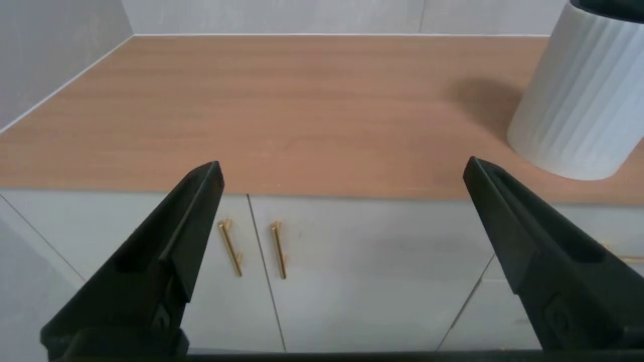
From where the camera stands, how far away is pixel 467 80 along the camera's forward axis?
2.276 feet

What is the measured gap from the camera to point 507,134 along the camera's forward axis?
0.524 metres

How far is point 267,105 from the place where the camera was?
2.042 feet

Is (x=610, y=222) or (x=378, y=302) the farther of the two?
(x=378, y=302)

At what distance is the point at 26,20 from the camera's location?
0.615 metres

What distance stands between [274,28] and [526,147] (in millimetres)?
723

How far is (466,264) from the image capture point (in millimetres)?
597

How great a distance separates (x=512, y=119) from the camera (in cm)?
52.0

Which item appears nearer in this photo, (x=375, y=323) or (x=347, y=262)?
(x=347, y=262)

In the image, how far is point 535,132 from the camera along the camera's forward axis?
1.498 ft

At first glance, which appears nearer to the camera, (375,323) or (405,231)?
(405,231)

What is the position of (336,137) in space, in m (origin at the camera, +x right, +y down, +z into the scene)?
(0.027, -0.079, 0.538)

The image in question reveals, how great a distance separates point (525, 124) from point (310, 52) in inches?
21.07

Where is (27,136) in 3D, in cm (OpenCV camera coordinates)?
(-50.5, -8.5, 56.2)

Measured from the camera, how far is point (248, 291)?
725mm

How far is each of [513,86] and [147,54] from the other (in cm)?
86.4

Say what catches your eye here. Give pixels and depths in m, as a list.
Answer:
- holder (584, 101): 0.392 m

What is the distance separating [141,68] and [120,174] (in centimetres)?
40.3
